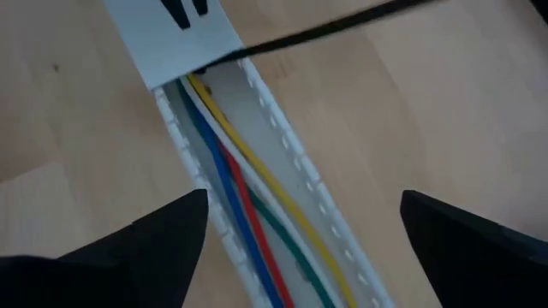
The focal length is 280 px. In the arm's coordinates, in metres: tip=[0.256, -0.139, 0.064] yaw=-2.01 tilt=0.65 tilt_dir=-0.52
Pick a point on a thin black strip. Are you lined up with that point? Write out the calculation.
Thin black strip: at (294, 41)
Where the gripper would land if lowered straight down: (288, 215)
Offset right in the image ≈ 0.004 m
Offset up in the image ≈ 0.118 m
Image right, in the arm's axes = (cos(yaw), sin(yaw)) = (cos(-2.01), sin(-2.01)) = (-0.425, -0.905)
Image up, in the arm's axes = (-sin(yaw), cos(yaw)) = (0.905, -0.425)
Move = offset right · image right + offset up · image up = 0.004 · (-0.425, -0.905) + 0.118 · (0.905, -0.425) = (0.105, -0.054) m
Target = tip + move = (0.256, -0.139) + (0.105, -0.054) = (0.361, -0.193) m
Length of the move = √(0.105² + (-0.054)²) = 0.118 m
Lined up (within 0.02 m)? 0.118 ≥ 0.02, so no
